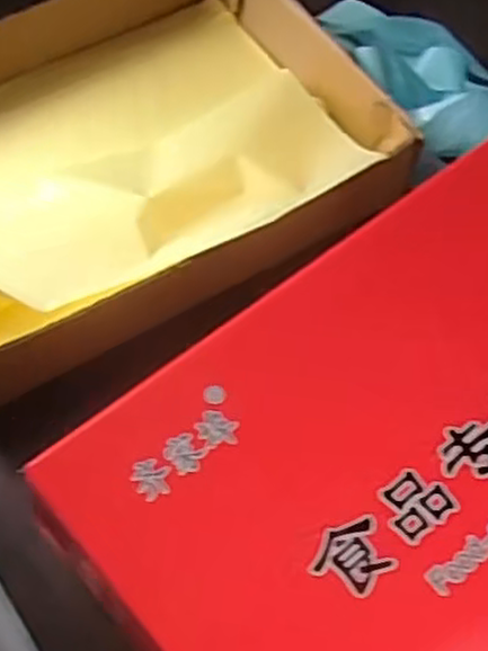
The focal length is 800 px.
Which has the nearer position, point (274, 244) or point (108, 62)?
point (274, 244)

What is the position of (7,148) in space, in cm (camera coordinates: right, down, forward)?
(-24.0, -17.8, 81.9)

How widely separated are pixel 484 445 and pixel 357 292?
0.402 ft

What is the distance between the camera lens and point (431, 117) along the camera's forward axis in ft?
2.495

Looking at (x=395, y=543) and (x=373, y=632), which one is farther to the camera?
(x=373, y=632)

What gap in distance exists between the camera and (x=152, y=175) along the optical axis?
70.9 cm

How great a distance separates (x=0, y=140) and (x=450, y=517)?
603mm

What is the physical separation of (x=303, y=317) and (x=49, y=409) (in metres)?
0.277

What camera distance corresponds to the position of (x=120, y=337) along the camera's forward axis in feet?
2.225

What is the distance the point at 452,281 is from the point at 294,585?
225 millimetres

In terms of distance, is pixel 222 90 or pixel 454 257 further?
pixel 222 90

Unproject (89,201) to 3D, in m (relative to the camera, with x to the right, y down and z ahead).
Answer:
(-0.130, -0.104, 0.680)

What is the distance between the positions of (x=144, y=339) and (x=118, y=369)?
0.036 metres

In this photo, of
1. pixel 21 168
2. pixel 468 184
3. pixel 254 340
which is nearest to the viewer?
pixel 254 340

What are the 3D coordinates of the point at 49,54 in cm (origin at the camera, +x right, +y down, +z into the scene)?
(-20.5, -28.1, 86.1)

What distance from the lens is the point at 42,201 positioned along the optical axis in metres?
0.690

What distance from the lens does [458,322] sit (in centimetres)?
53.3

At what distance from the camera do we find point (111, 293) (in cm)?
63.3

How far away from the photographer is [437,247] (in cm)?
53.6

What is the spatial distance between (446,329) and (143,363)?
28.0 centimetres

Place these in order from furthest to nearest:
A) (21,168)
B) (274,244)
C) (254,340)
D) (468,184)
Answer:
(21,168) > (274,244) > (468,184) > (254,340)

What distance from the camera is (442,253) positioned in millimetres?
536

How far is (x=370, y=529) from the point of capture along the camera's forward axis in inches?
17.11
